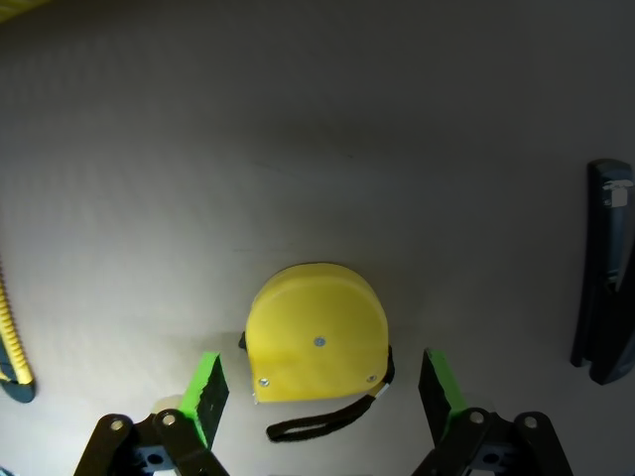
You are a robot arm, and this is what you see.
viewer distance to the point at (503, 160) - 14.5 cm
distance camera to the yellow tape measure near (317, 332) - 13.9 cm
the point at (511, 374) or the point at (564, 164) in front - The point at (564, 164)
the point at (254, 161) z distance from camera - 14.3 cm
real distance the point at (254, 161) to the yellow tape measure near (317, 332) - 7.4 cm
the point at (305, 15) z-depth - 12.8 cm
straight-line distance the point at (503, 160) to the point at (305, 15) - 10.8 cm
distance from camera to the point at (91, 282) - 15.4 cm
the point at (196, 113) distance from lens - 13.7 cm
